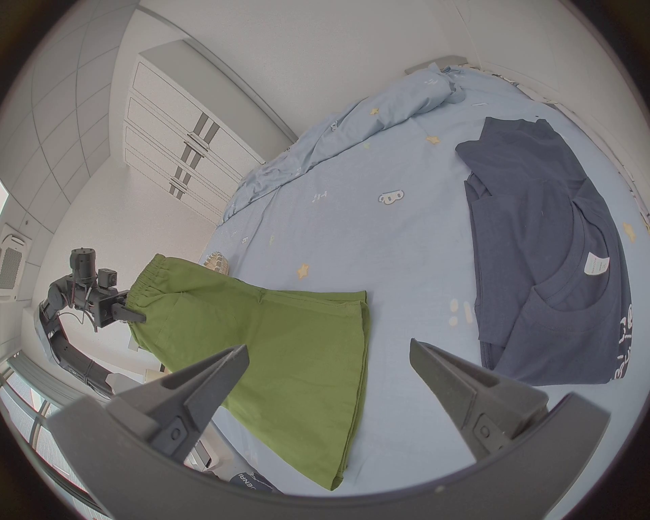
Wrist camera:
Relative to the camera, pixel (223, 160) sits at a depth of 1295 millimetres.
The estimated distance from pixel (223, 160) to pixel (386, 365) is 1780 millimetres.
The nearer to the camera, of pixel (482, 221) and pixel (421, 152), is pixel (482, 221).
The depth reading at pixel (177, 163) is 1328 millimetres.
